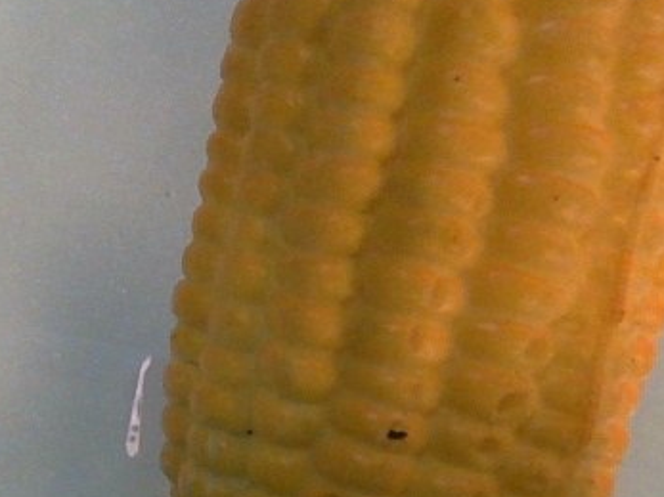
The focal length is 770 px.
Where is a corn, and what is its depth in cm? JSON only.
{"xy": [479, 60], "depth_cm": 5.8}
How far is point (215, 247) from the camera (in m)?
0.068
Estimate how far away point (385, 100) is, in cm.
5.9
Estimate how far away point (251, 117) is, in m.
0.066
